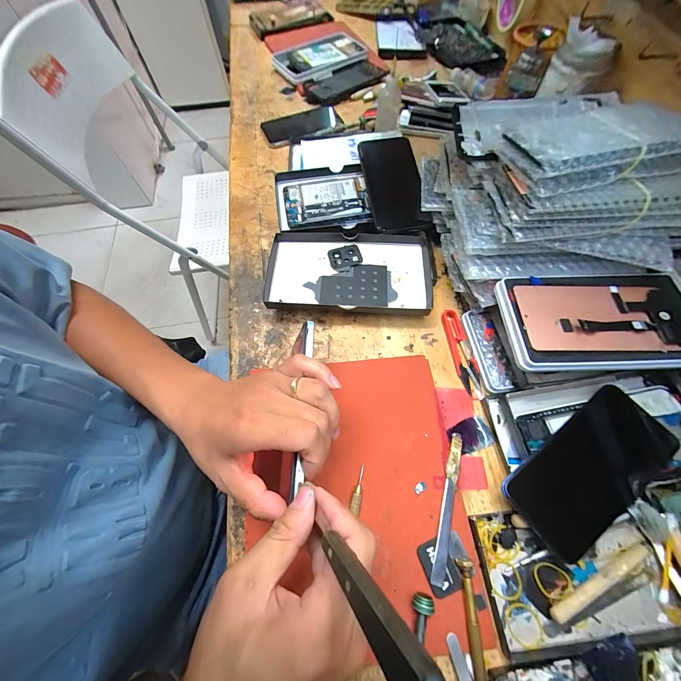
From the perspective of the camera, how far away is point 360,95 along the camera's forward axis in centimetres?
53.6

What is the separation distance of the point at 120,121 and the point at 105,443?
1.593 m

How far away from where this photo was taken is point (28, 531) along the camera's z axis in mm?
197

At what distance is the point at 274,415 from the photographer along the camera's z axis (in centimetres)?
21.8

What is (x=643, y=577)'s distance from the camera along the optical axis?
0.252m

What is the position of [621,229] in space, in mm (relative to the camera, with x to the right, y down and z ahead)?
(253, -100, 268)

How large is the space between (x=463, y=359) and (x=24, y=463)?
1.257ft

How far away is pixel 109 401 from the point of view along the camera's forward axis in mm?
273

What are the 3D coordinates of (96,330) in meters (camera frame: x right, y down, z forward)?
(-0.244, -0.010, 0.296)

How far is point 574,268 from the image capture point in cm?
30.5

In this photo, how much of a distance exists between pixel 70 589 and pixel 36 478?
0.075m

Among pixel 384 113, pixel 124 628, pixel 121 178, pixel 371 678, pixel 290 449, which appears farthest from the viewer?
pixel 121 178

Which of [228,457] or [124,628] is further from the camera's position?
[124,628]

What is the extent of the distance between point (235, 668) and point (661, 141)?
1.450 feet

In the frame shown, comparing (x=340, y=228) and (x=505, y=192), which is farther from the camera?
(x=340, y=228)

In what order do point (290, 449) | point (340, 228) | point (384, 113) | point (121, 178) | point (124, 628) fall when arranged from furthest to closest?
1. point (121, 178)
2. point (384, 113)
3. point (340, 228)
4. point (124, 628)
5. point (290, 449)

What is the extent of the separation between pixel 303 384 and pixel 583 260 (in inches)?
12.26

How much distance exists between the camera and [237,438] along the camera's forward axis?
209mm

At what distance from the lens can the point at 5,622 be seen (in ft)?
0.537

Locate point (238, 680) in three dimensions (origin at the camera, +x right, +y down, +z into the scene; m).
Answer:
(-0.046, 0.154, 0.135)

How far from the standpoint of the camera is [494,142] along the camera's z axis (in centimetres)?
27.4

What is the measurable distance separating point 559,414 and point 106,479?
415 millimetres

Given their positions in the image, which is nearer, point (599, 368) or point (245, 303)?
point (599, 368)
